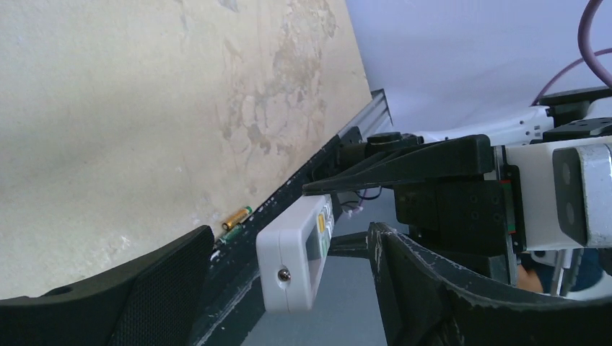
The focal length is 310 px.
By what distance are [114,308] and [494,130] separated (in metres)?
0.518

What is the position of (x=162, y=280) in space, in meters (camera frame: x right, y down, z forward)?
(-0.043, 0.031, 0.089)

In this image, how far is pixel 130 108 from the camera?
28.4cm

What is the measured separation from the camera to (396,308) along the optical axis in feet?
0.346

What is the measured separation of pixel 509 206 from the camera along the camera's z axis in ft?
0.558

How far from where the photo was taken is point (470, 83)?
66.7cm

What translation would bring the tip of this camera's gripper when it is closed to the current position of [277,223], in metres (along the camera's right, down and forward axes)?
(-0.007, -0.003, -0.009)

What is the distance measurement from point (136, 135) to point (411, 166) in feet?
0.807

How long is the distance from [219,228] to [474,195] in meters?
0.273

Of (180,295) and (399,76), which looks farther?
(399,76)

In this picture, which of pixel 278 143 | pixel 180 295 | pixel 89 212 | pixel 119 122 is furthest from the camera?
pixel 278 143

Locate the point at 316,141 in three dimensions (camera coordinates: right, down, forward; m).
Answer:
(0.010, -0.059, 0.534)

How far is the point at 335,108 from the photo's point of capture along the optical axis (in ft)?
1.941

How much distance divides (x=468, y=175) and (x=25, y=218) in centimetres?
29.9

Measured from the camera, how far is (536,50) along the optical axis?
58.2cm

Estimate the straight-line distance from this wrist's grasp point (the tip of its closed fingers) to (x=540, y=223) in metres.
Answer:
0.133

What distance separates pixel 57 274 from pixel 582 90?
2.104 ft

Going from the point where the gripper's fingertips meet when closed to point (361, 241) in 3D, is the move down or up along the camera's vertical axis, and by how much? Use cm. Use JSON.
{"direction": "down", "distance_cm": 2.1}

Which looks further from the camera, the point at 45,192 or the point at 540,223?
the point at 45,192

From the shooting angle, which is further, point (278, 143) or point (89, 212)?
point (278, 143)

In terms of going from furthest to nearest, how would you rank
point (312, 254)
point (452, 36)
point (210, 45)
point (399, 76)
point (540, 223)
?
point (399, 76), point (452, 36), point (210, 45), point (540, 223), point (312, 254)

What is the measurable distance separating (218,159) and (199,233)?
0.823ft

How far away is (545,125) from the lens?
0.442 meters

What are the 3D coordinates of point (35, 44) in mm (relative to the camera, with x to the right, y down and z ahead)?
(-208, -99, 231)

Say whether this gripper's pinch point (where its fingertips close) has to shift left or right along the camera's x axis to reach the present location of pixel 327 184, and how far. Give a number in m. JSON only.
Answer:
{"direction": "right", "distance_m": 0.020}

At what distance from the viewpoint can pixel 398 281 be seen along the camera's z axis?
10.3cm

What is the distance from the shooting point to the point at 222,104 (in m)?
0.373
